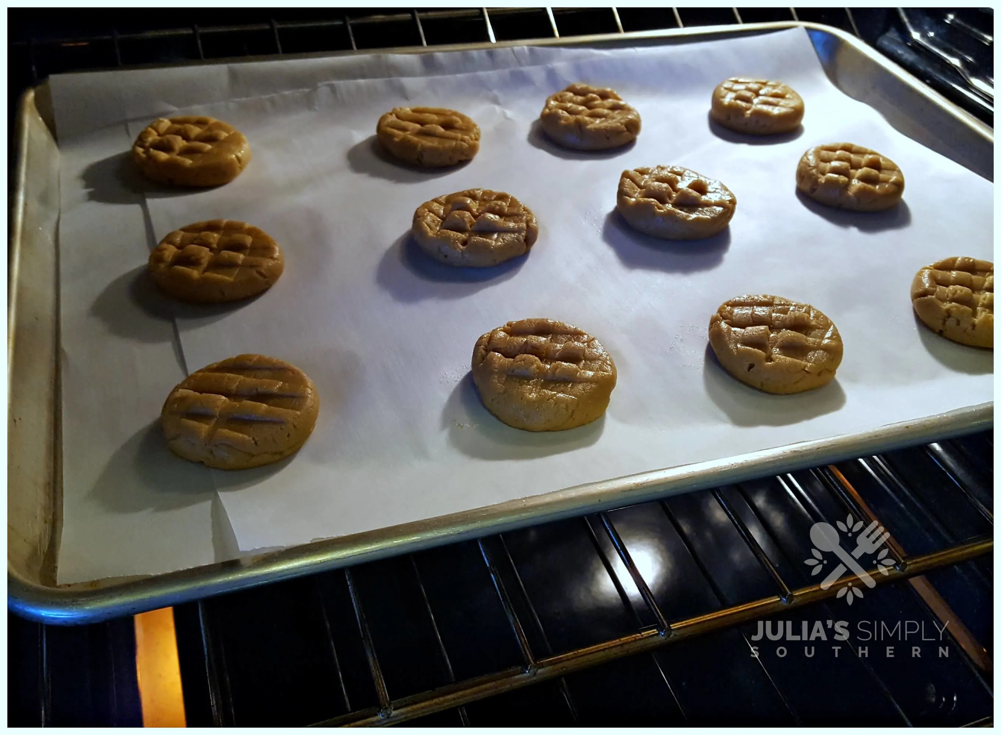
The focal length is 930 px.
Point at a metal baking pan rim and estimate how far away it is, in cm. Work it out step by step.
Location: (463, 528)
Endpoints: (21, 612), (988, 416)
Span in the image = √((988 - 21)² + (612 - 416)²) = 987 px
Actual span ≈ 31.2 cm
Depth = focal length × actual span / span in the image = 930 × 31.2 / 987 = 29.4 cm
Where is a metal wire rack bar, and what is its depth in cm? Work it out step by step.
Location: (674, 628)
Endpoints: (318, 723), (989, 538)
Span in the image = √((989 - 318)² + (723 - 538)²) = 696 px
Actual span ≈ 22.3 cm
Depth = focal length × actual span / span in the image = 930 × 22.3 / 696 = 29.8 cm
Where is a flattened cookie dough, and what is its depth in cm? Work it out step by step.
Location: (240, 412)
Endpoints: (164, 427), (318, 398)
Span in the image = √((318 - 164)² + (427 - 398)²) = 157 px
Actual span ≈ 5.5 cm
Depth = focal length × actual span / span in the image = 930 × 5.5 / 157 = 32.6 cm
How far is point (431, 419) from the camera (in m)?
0.345
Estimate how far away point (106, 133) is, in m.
0.458
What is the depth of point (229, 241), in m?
0.398
